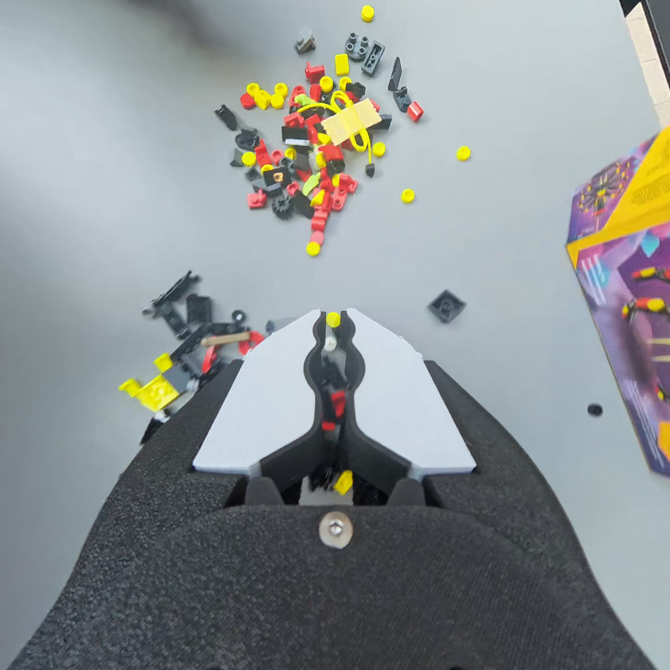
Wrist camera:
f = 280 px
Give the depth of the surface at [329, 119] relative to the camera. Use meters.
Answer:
About 0.166 meters from the camera.
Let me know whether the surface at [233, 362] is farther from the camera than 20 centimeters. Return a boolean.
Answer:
false
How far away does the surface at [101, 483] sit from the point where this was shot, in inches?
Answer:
I'd estimate 6.3 inches.
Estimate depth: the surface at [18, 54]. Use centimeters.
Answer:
Estimated at 17.0 centimeters.
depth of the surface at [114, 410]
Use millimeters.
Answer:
I'd say 162 millimeters.
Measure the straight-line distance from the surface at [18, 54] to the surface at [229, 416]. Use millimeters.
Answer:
The distance is about 269 millimeters.
